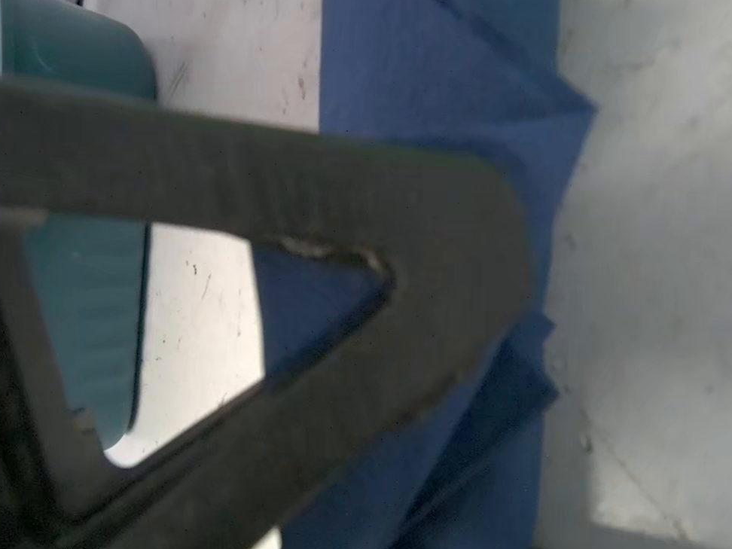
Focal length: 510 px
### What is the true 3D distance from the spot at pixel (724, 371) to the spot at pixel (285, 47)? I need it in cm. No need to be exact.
roughly 14 cm

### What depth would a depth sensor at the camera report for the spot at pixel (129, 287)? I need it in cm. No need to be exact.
Around 26 cm.

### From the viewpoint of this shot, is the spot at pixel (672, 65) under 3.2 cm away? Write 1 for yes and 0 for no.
0

